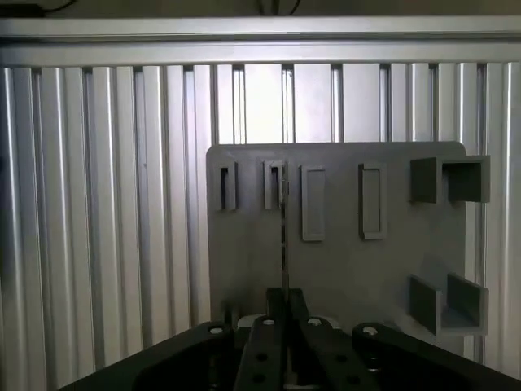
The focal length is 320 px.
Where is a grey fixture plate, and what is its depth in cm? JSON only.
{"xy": [355, 252], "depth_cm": 25.5}
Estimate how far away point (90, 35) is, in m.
0.25
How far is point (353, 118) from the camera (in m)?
0.26
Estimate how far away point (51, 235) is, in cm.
25.6
